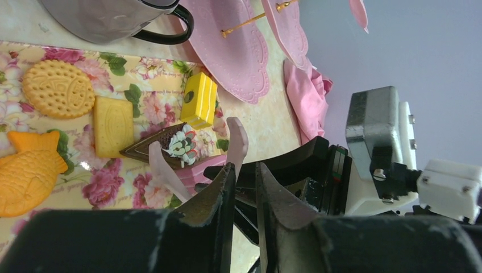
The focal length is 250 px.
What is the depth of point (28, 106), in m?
0.180
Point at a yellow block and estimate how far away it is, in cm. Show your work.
Location: (198, 109)
Edges: (195, 128), (204, 74)
Size in pixels = √((204 - 195)² + (128 - 74)²) = 55 px
Actual size ≈ 7.1 cm
Distance = focal length × actual size / size in pixels = 250 × 7.1 / 55 = 32.3 cm
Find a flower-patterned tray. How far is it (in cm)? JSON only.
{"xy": [103, 183], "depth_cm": 21.3}
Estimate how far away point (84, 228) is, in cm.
3.3
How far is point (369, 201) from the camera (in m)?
0.144
